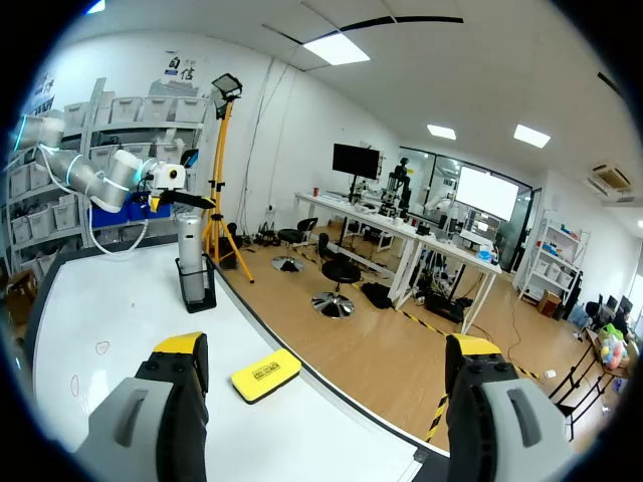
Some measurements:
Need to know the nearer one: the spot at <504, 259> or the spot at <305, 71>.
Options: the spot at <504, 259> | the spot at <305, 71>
the spot at <305, 71>
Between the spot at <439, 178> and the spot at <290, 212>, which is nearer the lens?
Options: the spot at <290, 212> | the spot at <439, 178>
the spot at <290, 212>
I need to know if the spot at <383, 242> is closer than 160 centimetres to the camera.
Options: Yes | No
No
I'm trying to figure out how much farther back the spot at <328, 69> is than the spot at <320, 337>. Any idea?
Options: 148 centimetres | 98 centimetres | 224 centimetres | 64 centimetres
98 centimetres
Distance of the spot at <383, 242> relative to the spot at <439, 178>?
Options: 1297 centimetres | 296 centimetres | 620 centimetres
296 centimetres
